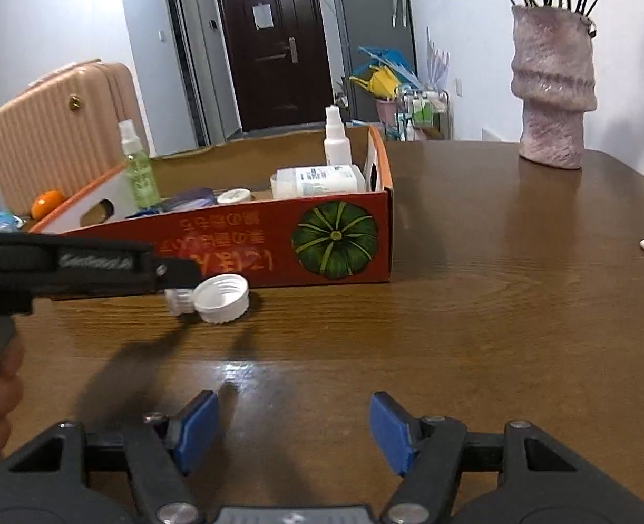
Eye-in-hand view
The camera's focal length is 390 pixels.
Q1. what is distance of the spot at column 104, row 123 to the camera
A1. 53.0 centimeters

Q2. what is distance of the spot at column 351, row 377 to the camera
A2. 20.7 centimeters

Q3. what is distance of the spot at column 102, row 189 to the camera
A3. 41.0 centimeters

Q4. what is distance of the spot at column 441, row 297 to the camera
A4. 26.0 centimeters

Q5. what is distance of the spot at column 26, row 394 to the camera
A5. 20.9 centimeters

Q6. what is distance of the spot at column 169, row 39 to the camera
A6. 287.4 centimeters

